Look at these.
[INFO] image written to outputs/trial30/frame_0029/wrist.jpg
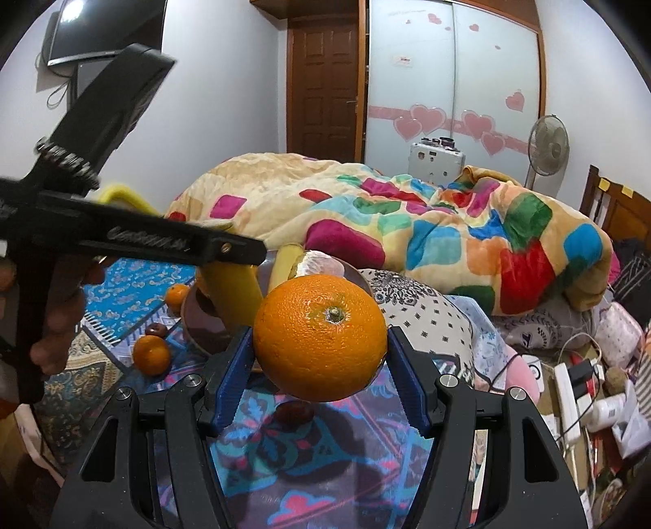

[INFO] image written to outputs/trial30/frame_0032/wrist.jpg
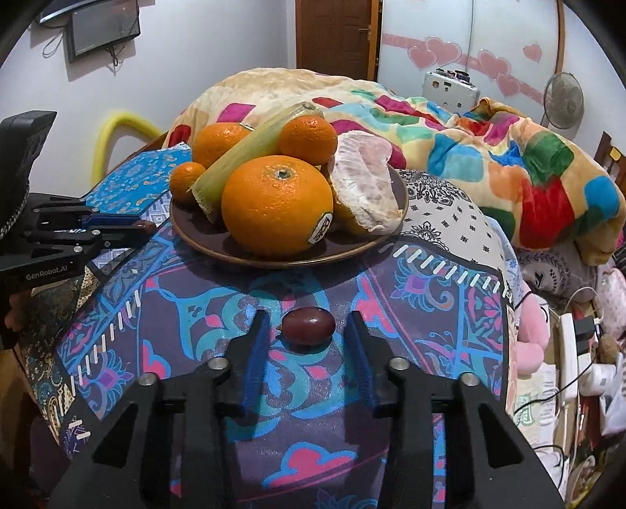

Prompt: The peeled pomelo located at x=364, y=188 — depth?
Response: Approx. 14.1 cm.

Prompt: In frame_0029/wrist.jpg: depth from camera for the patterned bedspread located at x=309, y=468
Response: Approx. 12.4 cm.

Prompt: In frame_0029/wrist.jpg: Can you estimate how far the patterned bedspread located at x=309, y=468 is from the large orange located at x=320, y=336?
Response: Approx. 10.6 cm.

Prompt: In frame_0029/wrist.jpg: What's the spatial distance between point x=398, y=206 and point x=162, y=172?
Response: Approx. 139.4 cm.

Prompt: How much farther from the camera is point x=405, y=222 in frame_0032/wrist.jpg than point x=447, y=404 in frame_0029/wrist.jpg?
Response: 11.5 cm.

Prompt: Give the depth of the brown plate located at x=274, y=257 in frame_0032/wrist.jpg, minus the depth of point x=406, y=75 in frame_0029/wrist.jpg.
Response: -127.4 cm.

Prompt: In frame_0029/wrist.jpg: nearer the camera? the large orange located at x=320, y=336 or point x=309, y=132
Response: The large orange located at x=320, y=336.

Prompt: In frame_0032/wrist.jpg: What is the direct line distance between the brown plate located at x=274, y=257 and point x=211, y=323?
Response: Approx. 5.0 cm.

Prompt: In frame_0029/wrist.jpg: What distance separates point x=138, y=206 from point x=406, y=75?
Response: Approx. 203.5 cm.

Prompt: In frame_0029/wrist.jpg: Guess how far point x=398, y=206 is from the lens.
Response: Approx. 62.3 cm.

